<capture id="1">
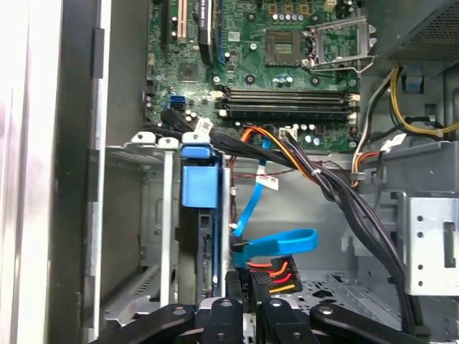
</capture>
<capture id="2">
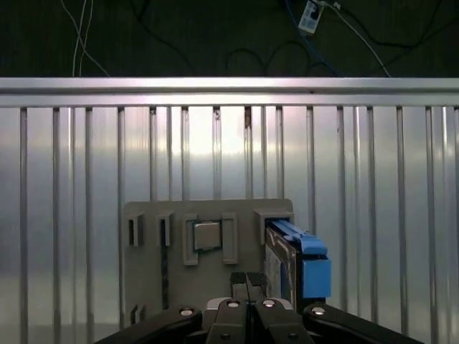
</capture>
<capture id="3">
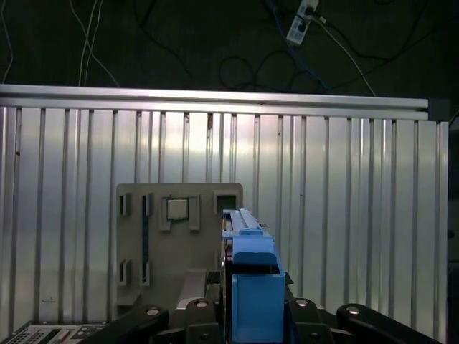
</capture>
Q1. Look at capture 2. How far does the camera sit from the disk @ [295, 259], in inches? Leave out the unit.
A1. 8.0

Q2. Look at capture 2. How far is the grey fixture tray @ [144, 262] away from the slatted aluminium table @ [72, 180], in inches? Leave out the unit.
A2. 5.4

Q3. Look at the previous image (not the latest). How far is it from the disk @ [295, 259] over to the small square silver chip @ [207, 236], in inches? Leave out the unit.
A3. 6.0

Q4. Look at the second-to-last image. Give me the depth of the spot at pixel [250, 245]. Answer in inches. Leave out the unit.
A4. 13.7

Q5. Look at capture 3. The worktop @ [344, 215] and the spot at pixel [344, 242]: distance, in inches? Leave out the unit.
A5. 1.8

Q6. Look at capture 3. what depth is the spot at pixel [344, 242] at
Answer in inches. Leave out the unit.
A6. 19.1

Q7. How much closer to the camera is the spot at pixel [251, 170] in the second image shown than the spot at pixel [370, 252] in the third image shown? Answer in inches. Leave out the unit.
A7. 5.0

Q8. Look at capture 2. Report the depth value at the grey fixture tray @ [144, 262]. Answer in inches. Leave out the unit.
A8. 13.5

